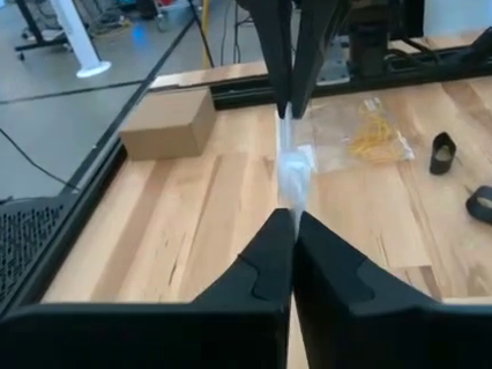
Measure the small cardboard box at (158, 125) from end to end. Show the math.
Actual size ≈ 13.2 cm
Edges: (120, 130), (214, 120)
Size in pixels = √((214 - 120)² + (130 - 120)²) = 95 px
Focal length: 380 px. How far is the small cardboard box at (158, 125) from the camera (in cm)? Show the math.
Depth = focal length · actual size / size in pixels = 380 · 13.2 / 95 = 52.8 cm
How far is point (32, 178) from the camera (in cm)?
204.6
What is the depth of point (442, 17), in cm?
256.6
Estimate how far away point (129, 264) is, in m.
0.373
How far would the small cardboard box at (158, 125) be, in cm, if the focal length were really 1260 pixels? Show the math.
Depth = focal length · actual size / size in pixels = 1260 · 13.2 / 95 = 175.1 cm
